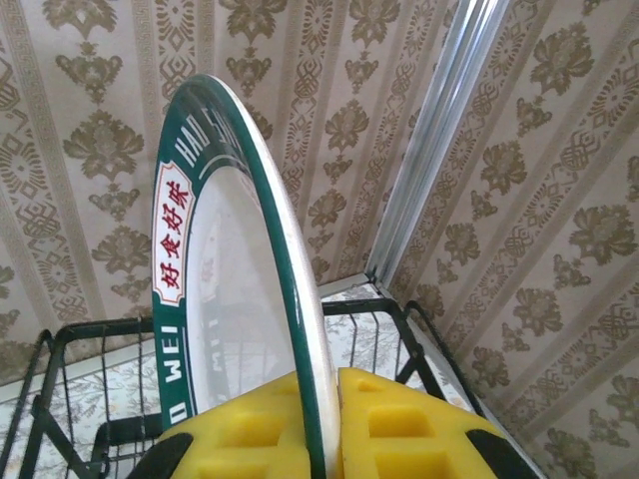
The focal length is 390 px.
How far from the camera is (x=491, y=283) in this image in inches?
22.19

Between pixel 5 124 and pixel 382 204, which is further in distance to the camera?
pixel 382 204

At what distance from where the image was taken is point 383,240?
0.708 m

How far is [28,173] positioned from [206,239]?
0.905ft

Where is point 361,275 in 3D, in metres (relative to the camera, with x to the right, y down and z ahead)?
(0.076, 0.071, 0.753)

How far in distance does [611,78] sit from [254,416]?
1.569 ft

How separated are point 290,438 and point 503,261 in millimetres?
541

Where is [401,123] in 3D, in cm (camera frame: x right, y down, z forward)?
(11.4, -16.6, 55.7)

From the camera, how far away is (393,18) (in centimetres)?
43.9

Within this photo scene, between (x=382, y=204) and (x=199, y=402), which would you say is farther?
(x=382, y=204)

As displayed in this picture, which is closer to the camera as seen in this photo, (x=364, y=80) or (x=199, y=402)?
(x=199, y=402)

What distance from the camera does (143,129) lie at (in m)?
0.378

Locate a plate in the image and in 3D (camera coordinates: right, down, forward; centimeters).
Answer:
(230,300), at (-4.2, 2.8, 17.8)

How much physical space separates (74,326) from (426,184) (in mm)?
510

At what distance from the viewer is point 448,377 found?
593 mm

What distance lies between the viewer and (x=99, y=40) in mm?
315

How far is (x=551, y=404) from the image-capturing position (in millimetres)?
519

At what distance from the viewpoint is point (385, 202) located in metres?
0.660
